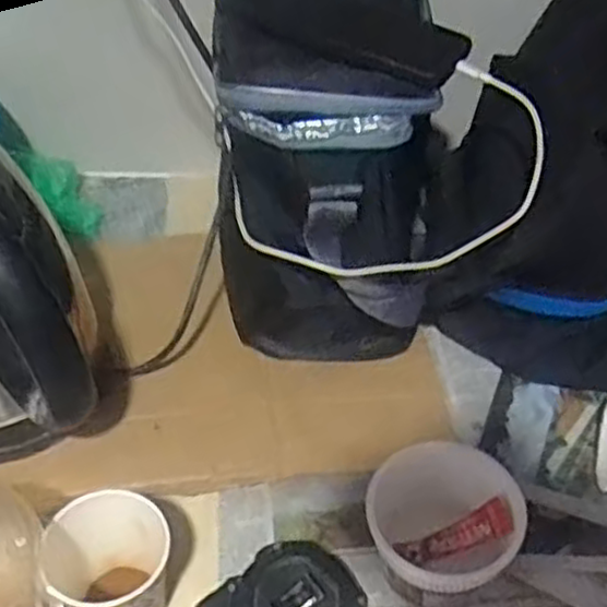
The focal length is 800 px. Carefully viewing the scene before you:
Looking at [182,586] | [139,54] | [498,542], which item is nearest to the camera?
[498,542]

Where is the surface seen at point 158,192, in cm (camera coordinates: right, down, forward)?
(-14.5, -11.1, 81.3)

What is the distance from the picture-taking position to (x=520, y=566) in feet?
1.688

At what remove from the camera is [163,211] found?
79.4 cm

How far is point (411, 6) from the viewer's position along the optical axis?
603 mm

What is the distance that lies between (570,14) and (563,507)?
36.8cm

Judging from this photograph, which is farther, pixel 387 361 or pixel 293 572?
pixel 387 361

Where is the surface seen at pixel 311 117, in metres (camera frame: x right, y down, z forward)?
(0.005, -0.110, 0.480)

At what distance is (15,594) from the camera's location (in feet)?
1.431

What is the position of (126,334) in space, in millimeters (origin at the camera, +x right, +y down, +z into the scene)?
(-146, 26, 657)

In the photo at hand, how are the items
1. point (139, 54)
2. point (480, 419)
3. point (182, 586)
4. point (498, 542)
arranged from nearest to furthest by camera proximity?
point (498, 542), point (182, 586), point (480, 419), point (139, 54)

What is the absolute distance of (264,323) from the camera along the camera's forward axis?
626 millimetres

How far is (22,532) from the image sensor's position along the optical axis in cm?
43.7

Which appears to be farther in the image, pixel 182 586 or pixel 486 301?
pixel 486 301

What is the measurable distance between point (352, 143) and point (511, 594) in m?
0.304

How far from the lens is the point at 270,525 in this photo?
54.9 cm

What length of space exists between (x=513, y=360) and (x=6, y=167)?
40.6 cm

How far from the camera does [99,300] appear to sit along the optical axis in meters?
0.684

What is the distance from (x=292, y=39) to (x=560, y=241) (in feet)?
0.829

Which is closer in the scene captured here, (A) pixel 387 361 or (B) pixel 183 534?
(B) pixel 183 534

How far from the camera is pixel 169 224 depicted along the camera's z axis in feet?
2.560

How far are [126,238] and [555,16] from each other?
0.417 metres

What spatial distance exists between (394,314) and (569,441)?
0.167 meters
